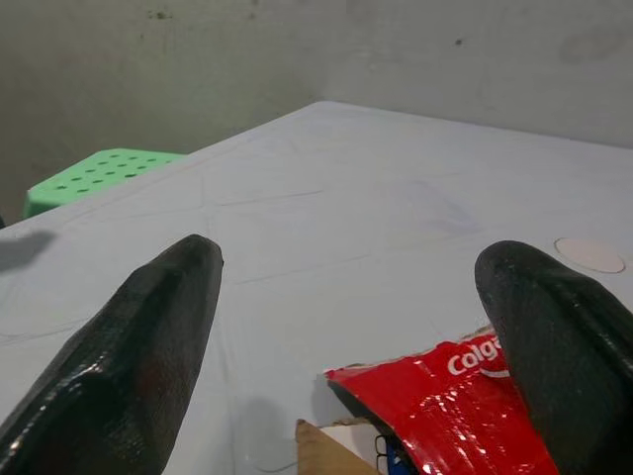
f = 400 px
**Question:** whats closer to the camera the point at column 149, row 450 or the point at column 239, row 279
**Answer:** The point at column 149, row 450.

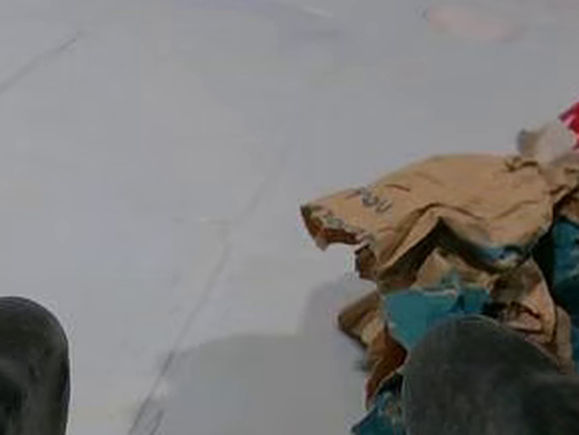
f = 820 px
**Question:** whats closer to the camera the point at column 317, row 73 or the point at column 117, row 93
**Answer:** The point at column 117, row 93.

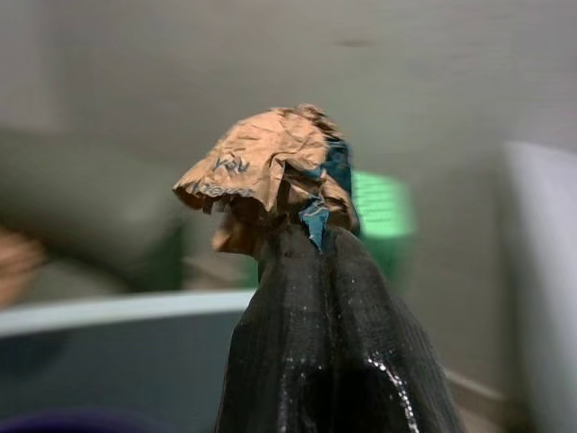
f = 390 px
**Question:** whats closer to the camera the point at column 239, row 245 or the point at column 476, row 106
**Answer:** The point at column 239, row 245.

